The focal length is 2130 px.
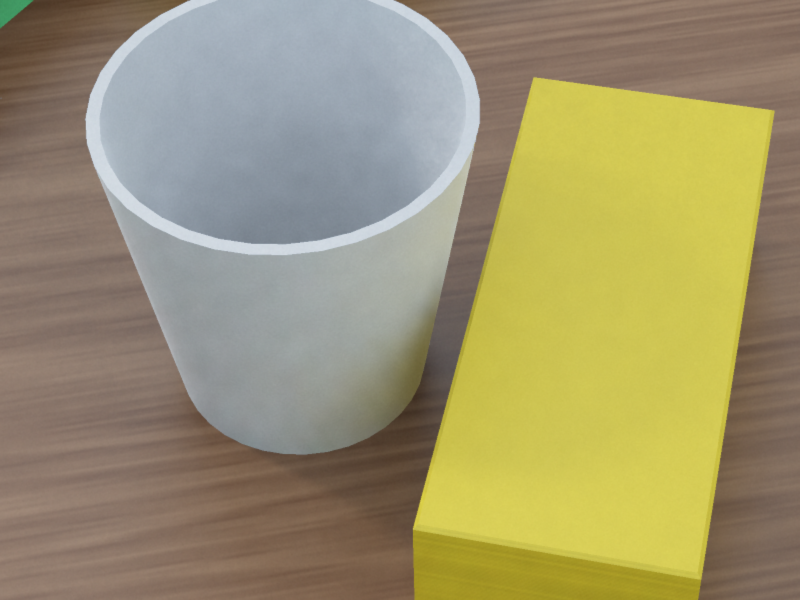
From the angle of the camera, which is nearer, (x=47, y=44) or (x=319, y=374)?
(x=319, y=374)

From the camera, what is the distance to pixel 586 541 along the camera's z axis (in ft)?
1.448

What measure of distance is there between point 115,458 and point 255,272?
0.294 ft

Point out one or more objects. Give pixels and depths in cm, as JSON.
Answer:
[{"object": "block", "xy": [597, 354], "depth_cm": 47.4}]

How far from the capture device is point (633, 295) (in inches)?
19.12

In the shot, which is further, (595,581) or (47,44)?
(47,44)

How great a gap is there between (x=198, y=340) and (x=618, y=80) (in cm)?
17.4

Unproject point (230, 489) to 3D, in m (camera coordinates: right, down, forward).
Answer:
(-0.041, 0.045, 0.508)

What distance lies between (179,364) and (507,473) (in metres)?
0.096

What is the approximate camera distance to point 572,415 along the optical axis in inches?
18.24

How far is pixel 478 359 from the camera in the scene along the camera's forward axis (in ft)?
1.556

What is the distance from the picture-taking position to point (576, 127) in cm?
52.2

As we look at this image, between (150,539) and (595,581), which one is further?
(150,539)

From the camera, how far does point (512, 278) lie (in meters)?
0.490

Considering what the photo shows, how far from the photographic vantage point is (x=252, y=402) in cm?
49.6

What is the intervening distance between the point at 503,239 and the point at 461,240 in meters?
0.063

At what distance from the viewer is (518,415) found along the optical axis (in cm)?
46.4

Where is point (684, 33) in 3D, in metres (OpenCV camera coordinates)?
(0.082, -0.077, 0.612)
